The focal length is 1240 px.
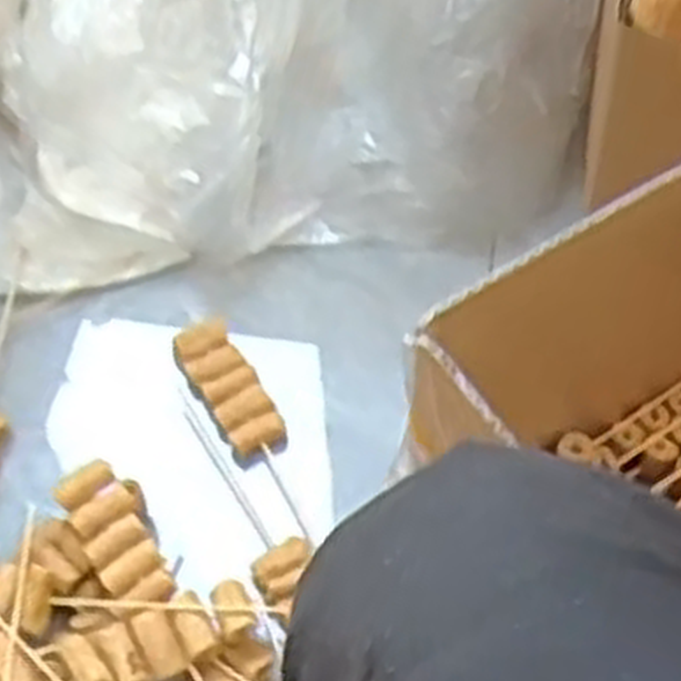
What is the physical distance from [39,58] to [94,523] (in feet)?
0.975

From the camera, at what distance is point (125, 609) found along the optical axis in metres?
0.722

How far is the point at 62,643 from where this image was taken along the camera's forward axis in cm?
72.5

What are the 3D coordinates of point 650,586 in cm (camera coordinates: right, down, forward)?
(7.6, 6.1, 30.0)

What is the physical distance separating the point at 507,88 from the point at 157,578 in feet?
1.308

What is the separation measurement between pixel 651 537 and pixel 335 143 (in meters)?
0.678

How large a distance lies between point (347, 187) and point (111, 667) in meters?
0.372

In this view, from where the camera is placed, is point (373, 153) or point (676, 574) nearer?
point (676, 574)

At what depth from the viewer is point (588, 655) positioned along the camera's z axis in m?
0.281

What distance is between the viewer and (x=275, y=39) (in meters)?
0.867

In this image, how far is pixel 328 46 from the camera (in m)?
0.927

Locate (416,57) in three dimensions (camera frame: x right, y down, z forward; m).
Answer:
(0.053, -0.196, 0.856)

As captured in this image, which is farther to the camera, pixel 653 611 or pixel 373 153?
pixel 373 153

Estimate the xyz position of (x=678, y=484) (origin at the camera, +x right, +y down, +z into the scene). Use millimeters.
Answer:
(189, 81, 680)

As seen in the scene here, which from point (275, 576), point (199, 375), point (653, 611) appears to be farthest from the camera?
point (199, 375)

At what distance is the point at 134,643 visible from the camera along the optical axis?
0.707 m

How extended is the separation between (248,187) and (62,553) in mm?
273

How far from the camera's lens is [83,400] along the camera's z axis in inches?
57.79

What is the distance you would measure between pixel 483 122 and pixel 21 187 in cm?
32.1

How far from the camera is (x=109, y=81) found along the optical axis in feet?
2.692

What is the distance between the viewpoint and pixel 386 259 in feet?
2.948

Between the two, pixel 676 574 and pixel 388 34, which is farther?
pixel 388 34

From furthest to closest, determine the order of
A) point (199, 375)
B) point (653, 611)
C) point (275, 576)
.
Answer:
1. point (199, 375)
2. point (275, 576)
3. point (653, 611)
